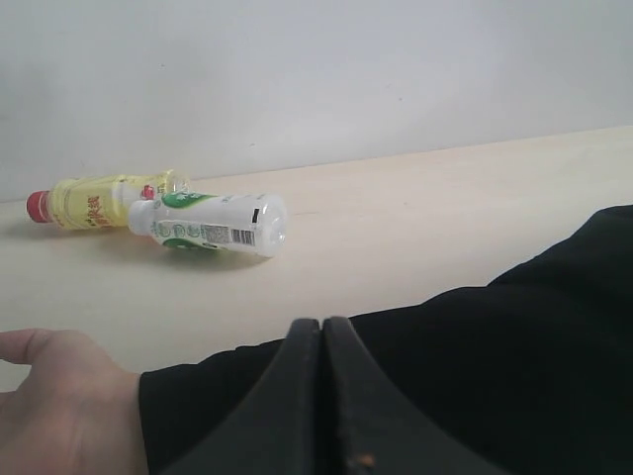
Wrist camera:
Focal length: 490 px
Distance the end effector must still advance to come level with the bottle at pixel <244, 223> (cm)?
31.1 cm from the fingertips.
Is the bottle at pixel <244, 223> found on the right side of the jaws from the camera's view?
No.
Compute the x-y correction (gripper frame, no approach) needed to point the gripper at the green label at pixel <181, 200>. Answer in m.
Move 0.130 m left and 0.079 m down.
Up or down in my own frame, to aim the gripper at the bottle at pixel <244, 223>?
It's down in the gripper's frame.
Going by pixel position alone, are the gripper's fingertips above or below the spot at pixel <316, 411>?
In the picture, the gripper's fingertips are above the spot at pixel <316, 411>.
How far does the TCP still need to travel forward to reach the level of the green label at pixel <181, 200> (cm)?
36.2 cm in the pointing direction.
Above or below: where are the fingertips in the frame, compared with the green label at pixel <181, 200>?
In the frame, the fingertips are below the green label at pixel <181, 200>.
